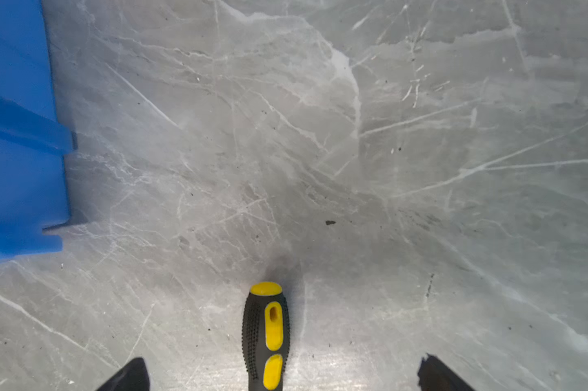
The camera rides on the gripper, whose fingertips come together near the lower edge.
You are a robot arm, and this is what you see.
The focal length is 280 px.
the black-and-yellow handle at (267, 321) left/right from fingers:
8 mm to the left.
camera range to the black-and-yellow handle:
140 mm.
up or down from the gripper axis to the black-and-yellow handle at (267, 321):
Down.
